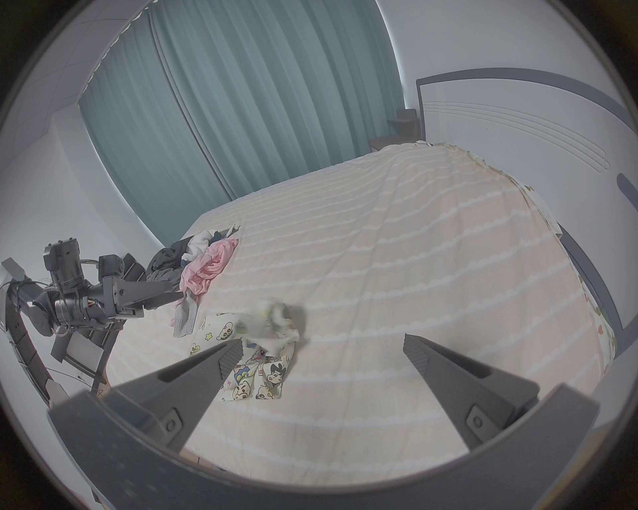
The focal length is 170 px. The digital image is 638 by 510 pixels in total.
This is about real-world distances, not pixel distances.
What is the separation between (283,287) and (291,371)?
0.220 m

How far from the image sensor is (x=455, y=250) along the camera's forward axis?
0.313m

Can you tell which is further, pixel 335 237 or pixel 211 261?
pixel 211 261

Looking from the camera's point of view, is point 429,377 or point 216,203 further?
point 216,203

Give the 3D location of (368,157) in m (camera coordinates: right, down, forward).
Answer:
(0.316, -0.620, 0.986)

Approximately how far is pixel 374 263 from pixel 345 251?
0.316 ft

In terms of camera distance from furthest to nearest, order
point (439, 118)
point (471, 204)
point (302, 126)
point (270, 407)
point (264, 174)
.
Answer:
1. point (264, 174)
2. point (302, 126)
3. point (439, 118)
4. point (471, 204)
5. point (270, 407)

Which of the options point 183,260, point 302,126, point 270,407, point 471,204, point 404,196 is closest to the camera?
point 270,407

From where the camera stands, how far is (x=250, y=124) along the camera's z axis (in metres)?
1.135

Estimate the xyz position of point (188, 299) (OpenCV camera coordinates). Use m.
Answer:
(-0.453, 0.156, 0.501)

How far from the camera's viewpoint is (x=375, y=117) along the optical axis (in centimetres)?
118.0

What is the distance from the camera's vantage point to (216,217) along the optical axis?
3.802 feet

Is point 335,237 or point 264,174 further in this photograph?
point 264,174

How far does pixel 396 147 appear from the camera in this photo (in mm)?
973

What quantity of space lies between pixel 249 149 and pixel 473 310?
170.1cm

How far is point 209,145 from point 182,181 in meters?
0.530

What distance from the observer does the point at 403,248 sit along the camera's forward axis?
1.322ft

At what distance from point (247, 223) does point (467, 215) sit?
907 millimetres

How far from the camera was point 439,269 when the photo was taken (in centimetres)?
31.9

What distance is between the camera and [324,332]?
336 millimetres

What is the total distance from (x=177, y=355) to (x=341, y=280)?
0.549 metres

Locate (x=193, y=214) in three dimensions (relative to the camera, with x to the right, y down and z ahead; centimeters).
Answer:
(-147.5, -47.2, 171.7)

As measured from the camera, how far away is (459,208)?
344 millimetres
